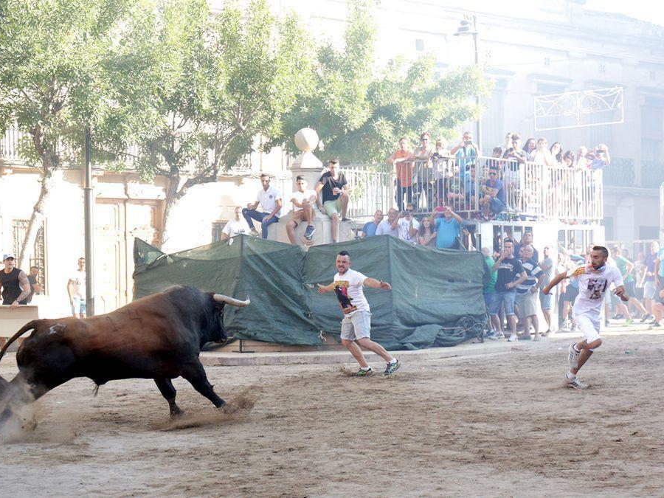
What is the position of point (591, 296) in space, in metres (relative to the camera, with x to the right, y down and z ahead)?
(3.02, 0.56, 12.98)

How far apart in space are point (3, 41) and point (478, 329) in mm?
9912

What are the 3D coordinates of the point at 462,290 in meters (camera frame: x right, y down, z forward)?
(2.33, 0.74, 19.97)

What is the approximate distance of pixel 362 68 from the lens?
3024 cm

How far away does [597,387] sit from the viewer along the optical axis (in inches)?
497

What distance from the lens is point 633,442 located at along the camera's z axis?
28.6 feet

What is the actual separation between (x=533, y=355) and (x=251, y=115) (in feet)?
36.2

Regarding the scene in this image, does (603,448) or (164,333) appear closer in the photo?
(603,448)

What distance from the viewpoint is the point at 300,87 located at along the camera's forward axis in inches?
1039

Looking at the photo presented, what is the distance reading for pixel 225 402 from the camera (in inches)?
417

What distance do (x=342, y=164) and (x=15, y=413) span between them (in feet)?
72.2

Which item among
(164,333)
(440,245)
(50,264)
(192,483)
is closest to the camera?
(192,483)

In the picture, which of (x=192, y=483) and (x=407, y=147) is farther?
(x=407, y=147)

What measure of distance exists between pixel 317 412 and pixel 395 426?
1260 millimetres

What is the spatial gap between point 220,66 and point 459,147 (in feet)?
19.9

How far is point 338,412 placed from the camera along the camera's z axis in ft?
35.8

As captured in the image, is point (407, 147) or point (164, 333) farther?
point (407, 147)

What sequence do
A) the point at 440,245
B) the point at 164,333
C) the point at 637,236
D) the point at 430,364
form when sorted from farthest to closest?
the point at 637,236, the point at 440,245, the point at 430,364, the point at 164,333

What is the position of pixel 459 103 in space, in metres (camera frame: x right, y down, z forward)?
(3.81, -4.36, 33.53)

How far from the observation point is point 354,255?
1851cm

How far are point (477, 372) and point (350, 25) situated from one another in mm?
17395

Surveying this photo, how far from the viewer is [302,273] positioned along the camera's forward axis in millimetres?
18286

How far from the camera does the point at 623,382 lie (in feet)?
43.0
